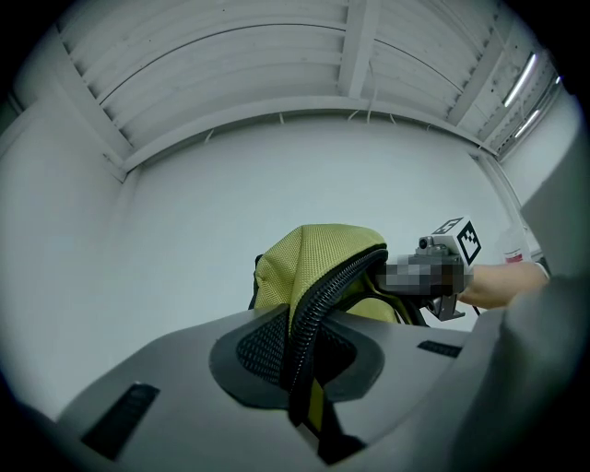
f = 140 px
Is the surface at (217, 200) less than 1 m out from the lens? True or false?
true
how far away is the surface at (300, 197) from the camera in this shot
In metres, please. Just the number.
0.641
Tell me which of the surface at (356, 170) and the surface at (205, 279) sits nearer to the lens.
surface at (205, 279)
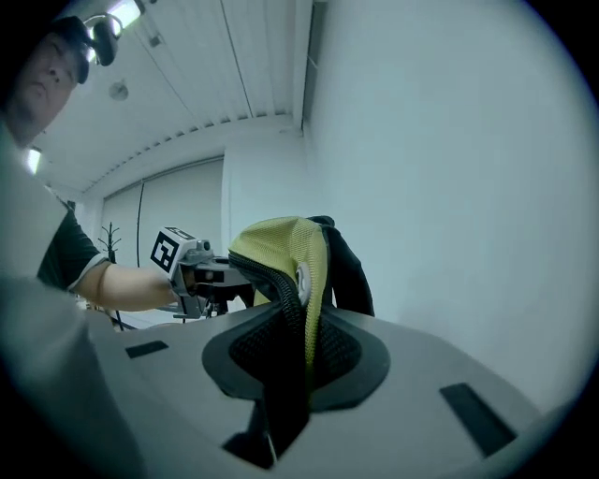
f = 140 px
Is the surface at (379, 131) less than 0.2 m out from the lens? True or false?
false
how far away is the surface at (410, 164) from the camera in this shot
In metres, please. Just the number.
0.282
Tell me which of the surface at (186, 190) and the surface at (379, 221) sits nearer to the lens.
surface at (379, 221)
